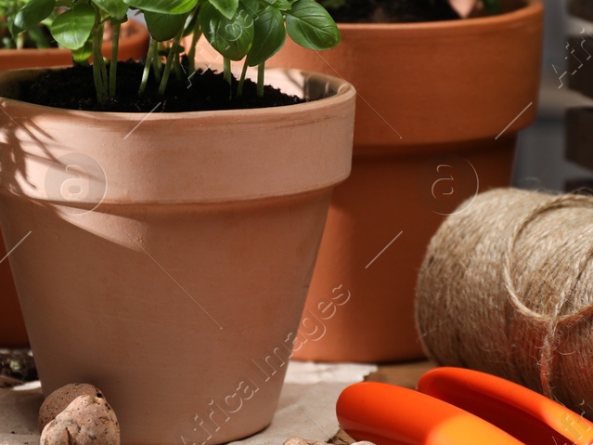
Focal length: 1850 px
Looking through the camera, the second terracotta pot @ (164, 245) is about 25.9 inches away.
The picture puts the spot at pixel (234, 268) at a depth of 26.2 inches.
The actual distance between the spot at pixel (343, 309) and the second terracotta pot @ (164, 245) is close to 6.0 inches.
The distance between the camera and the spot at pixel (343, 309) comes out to 30.9 inches.
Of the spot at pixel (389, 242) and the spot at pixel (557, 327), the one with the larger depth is the spot at pixel (389, 242).
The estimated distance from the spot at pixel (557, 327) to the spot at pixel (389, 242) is 4.8 inches.
